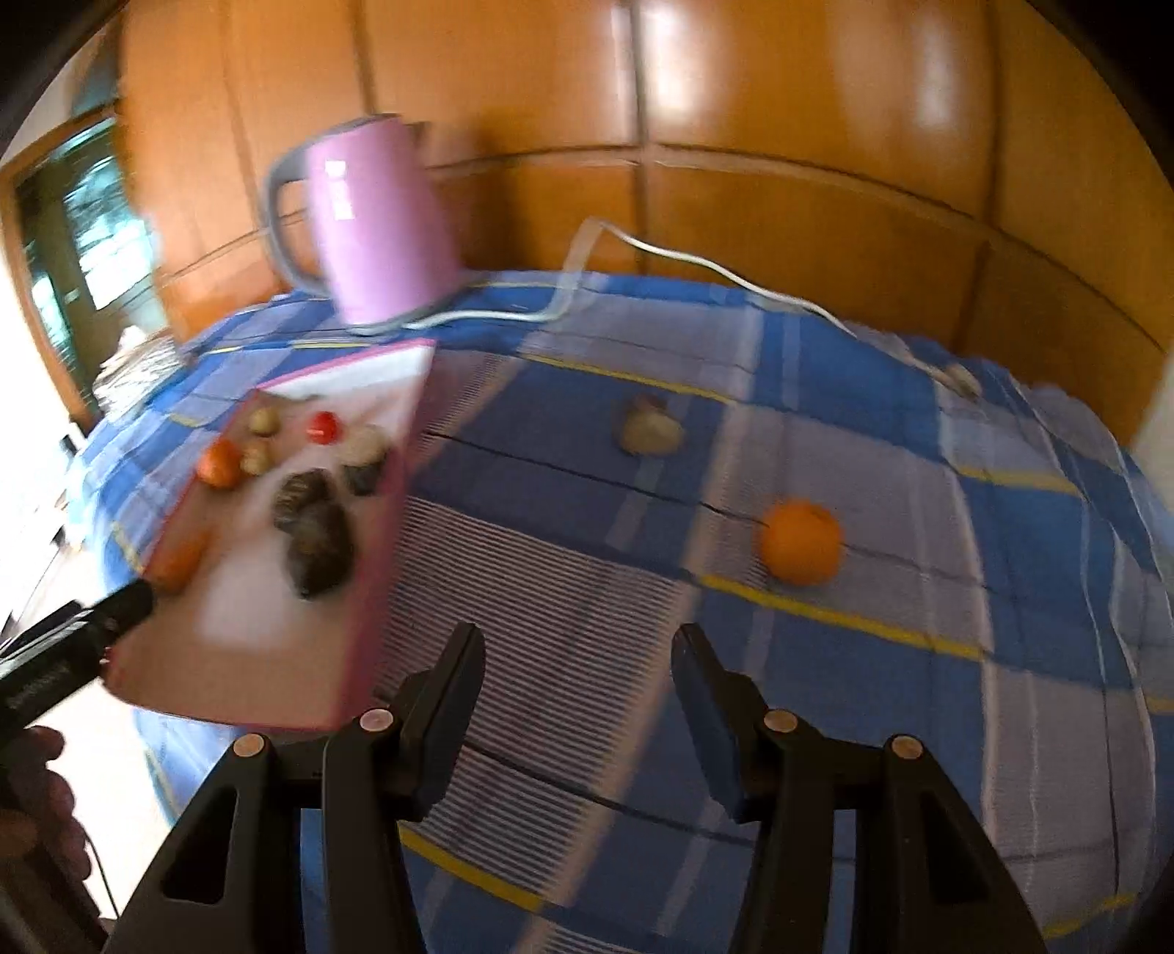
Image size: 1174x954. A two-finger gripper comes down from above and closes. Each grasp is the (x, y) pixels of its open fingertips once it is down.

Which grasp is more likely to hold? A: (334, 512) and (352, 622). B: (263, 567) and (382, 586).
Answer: A

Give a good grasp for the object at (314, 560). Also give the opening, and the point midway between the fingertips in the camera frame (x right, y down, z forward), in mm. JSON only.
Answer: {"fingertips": [[298, 641], [355, 509]], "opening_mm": 86, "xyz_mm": [-128, 29, 205]}

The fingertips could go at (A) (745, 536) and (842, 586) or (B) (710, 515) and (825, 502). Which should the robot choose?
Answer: A

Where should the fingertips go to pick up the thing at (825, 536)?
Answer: [[740, 527], [852, 585]]

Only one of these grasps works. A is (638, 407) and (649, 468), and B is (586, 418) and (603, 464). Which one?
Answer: A

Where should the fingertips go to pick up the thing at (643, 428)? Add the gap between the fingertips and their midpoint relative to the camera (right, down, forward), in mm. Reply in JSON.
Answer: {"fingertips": [[586, 431], [712, 437]], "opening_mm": 77, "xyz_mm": [44, -47, 268]}

